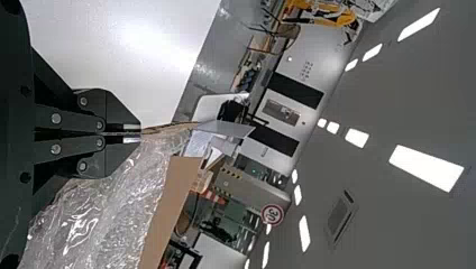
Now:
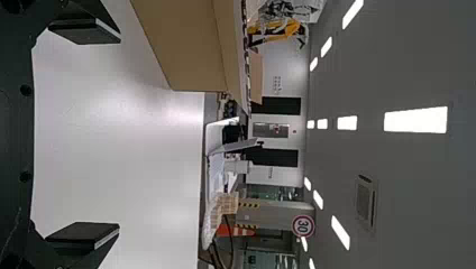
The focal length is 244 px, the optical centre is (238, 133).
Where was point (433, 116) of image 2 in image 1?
[446, 170]
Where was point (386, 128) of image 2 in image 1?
[392, 160]
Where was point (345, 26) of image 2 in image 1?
[401, 38]
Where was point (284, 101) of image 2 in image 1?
[306, 90]
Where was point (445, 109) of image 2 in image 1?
[460, 169]
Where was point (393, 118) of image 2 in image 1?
[403, 154]
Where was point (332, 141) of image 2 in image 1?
[334, 149]
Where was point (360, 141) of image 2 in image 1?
[360, 161]
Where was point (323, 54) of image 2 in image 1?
[366, 59]
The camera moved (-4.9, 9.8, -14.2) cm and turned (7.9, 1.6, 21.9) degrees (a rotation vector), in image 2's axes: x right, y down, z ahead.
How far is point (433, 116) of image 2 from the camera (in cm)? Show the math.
Match in image 1: (446, 170)
Lens distortion: small
Without the rotation = (446, 170) rotated by (-7.9, -1.6, -21.9) degrees = (441, 124)
Shift in x = 441 - 433 = 8 px, too small to triangulate
Depth ~ 250.9 cm
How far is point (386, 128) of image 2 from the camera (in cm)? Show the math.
Match in image 1: (392, 160)
Lens distortion: small
Without the rotation = (392, 160) rotated by (-7.9, -1.6, -21.9) degrees = (389, 135)
Shift in y = 135 - 128 = 7 px, too small to triangulate
Depth ~ 348.5 cm
